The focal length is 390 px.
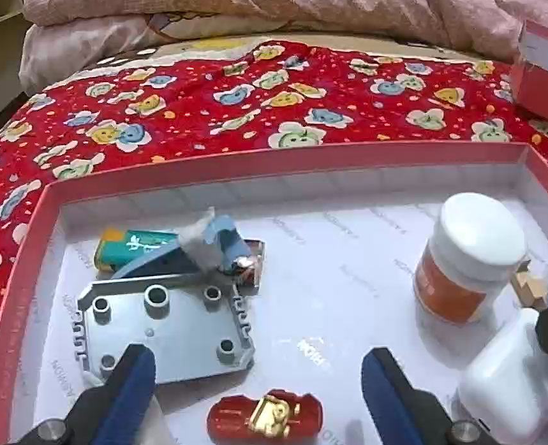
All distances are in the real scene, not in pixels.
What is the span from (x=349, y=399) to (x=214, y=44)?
56.0 cm

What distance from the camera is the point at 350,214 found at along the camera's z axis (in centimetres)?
20.3

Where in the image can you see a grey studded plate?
(170, 326)

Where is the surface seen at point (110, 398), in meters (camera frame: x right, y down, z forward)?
(-0.039, 0.042, 0.081)

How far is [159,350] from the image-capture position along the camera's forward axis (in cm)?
13.7

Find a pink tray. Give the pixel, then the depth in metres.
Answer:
(30,250), 0.154 metres

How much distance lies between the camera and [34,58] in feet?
1.924

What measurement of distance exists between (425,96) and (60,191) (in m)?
0.339

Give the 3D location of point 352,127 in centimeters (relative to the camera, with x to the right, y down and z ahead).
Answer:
(5.9, -7.2, 28.6)

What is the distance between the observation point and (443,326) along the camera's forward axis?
0.512 feet

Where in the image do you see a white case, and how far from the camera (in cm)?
[508, 384], 11.7 cm

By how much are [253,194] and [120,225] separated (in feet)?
0.235

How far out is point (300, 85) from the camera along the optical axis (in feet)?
1.197

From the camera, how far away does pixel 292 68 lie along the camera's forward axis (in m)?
0.396

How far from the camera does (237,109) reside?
324 millimetres

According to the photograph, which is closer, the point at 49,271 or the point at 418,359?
the point at 418,359

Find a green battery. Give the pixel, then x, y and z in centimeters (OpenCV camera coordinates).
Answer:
[132, 247], at (-6.5, 1.1, 17.2)

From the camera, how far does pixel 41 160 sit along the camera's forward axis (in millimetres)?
277

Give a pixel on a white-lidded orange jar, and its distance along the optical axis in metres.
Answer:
(470, 256), 0.131 metres

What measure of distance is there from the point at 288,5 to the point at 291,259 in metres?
0.535

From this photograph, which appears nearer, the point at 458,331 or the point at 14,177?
the point at 458,331
